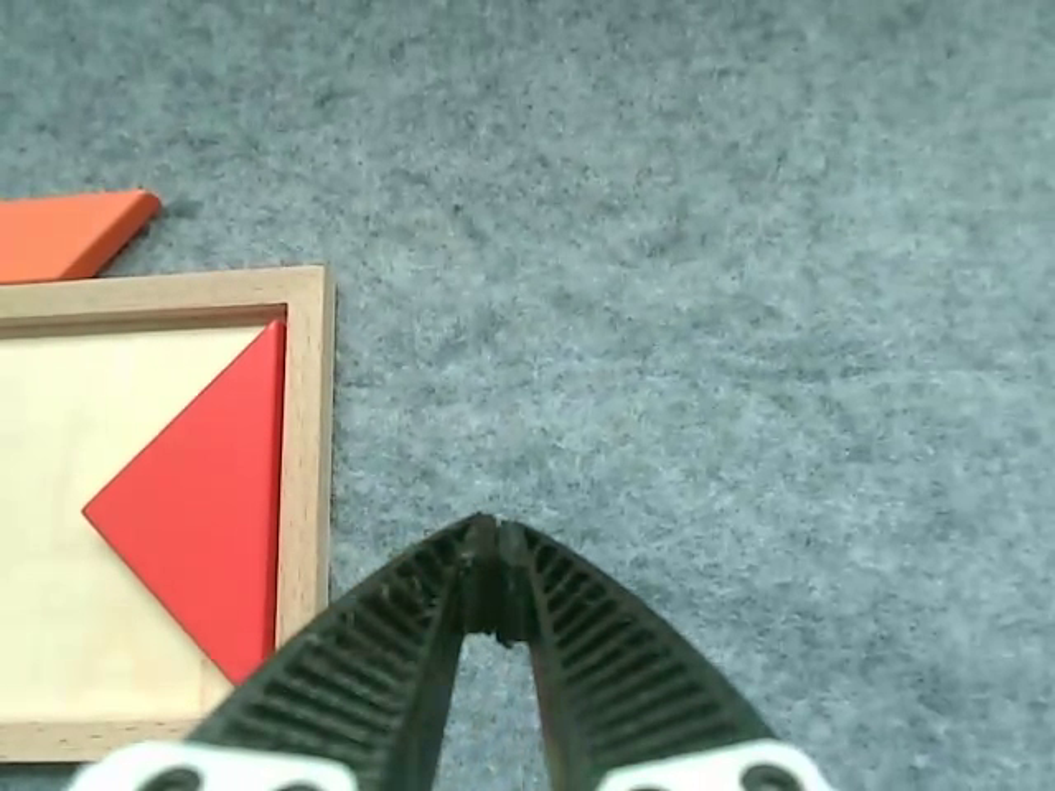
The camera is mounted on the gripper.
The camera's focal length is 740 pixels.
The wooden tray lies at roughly eighteen centimetres from the camera.
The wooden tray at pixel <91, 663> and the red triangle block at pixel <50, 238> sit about eleven centimetres from each other.
